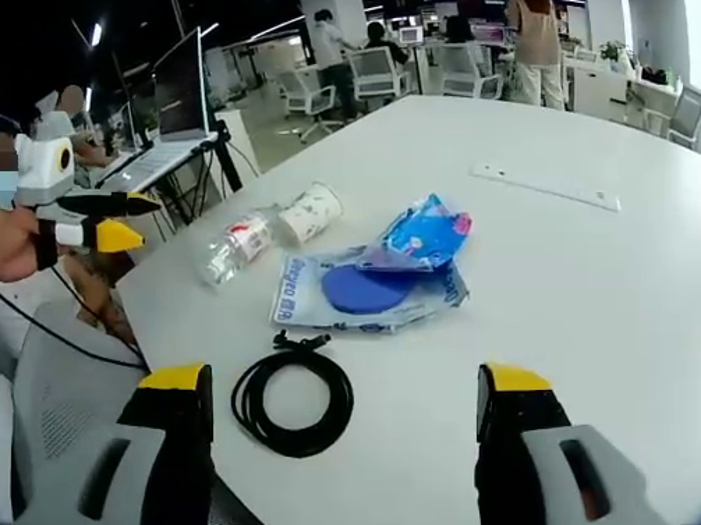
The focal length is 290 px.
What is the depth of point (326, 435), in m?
0.201
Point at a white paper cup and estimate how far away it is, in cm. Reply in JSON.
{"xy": [315, 209], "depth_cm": 40.4}
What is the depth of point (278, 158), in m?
2.944
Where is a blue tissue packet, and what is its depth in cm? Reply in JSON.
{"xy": [427, 234], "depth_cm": 33.7}
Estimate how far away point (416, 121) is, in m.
0.775
